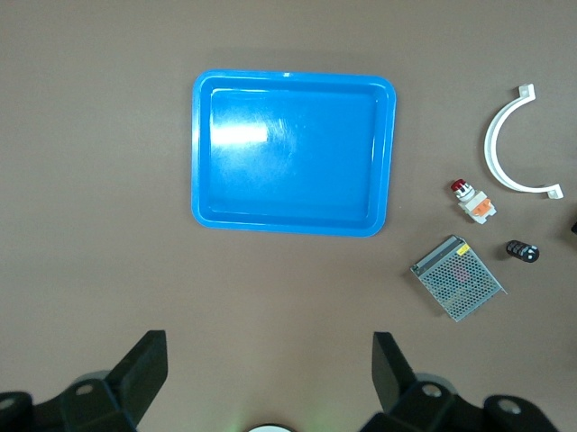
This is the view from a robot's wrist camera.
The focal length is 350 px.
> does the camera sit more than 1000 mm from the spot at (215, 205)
No
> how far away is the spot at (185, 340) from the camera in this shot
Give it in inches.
26.6 in
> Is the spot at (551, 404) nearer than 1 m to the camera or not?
Yes
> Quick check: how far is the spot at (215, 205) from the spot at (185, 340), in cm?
27.3 cm
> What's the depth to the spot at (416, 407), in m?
0.097 m
